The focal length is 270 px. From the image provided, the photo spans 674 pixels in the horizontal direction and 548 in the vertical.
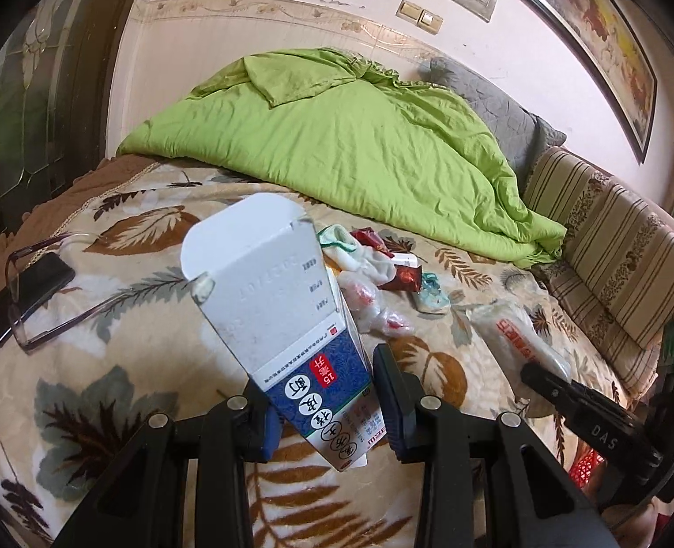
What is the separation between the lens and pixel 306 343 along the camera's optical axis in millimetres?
80

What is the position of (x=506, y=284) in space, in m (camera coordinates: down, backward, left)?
(0.023, -0.590, -0.428)

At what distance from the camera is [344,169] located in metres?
0.557

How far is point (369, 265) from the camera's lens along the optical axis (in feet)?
1.101

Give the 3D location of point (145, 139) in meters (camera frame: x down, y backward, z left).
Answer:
(-0.300, -0.432, 0.418)

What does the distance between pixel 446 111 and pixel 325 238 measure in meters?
0.714

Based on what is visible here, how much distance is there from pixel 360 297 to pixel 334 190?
1.105ft

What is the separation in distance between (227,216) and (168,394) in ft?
0.554

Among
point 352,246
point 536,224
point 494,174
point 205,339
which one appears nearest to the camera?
point 205,339

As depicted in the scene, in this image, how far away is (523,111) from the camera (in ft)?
2.506

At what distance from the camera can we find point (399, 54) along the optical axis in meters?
0.717

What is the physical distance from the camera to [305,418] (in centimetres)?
8.6

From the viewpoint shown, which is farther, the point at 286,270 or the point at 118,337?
the point at 118,337

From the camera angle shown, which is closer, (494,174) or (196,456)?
(196,456)

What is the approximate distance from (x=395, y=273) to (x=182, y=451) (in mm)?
308

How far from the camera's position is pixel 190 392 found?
0.553 feet

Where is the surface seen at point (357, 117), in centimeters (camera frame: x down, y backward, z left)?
(-38.6, -59.0, -5.2)

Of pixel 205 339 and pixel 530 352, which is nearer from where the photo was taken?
pixel 530 352

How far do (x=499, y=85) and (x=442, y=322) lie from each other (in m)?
1.102

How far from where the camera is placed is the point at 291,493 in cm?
13.9

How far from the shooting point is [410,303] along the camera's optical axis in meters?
0.383

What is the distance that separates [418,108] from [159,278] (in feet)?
2.830

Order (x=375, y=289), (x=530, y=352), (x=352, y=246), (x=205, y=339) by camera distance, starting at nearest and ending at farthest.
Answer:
(x=530, y=352), (x=205, y=339), (x=375, y=289), (x=352, y=246)
